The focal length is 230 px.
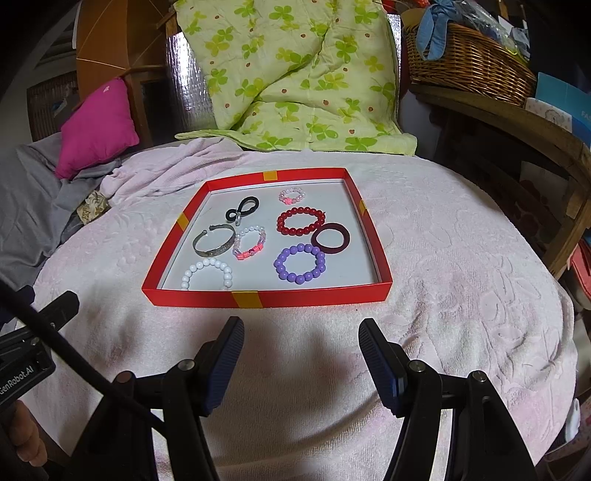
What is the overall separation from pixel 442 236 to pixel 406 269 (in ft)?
0.36

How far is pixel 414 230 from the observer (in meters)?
0.31

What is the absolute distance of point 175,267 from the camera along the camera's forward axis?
26.8 cm

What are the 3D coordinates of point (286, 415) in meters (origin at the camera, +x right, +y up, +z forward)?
(-0.010, -0.121, 0.148)

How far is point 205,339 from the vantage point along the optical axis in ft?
0.65

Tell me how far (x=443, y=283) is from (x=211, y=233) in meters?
0.32

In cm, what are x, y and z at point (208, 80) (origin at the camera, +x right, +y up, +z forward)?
(-37.1, 73.7, 65.4)

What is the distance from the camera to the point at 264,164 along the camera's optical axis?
20.92 inches

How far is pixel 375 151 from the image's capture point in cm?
57.0

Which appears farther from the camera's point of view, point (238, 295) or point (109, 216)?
point (109, 216)

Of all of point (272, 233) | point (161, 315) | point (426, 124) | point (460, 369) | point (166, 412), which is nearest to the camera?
point (166, 412)

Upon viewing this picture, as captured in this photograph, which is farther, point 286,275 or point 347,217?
point 347,217

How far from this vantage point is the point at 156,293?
8.31 inches

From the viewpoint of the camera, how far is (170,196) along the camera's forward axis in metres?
0.45

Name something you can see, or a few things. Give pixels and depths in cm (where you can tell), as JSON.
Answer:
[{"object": "silver cuff", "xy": [214, 242], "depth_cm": 29.7}, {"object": "wicker basket", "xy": [469, 59]}, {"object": "green clover quilt", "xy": [295, 81], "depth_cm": 65.3}, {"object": "black clip", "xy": [242, 210], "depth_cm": 34.7}, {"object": "shallow red tray", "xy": [258, 299], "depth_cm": 21.0}, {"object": "dark bangle", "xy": [331, 238]}]

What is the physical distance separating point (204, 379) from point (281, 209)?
29.5 centimetres

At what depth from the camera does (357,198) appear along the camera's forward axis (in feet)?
1.06

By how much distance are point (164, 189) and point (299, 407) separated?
22.83 inches
